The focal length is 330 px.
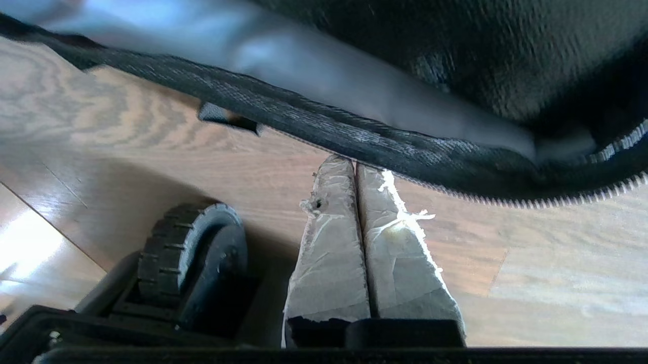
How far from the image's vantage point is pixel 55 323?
312 mm

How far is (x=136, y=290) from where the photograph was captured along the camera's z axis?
346 mm

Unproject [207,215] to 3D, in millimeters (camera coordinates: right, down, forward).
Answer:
(-136, 37, 380)

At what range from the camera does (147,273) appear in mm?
337

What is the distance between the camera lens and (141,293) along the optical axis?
343 mm

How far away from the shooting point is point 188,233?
1.151 feet

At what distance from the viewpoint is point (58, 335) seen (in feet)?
1.03

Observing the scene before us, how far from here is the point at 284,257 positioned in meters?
0.47

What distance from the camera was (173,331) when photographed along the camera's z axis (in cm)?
30.0

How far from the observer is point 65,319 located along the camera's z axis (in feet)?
1.01
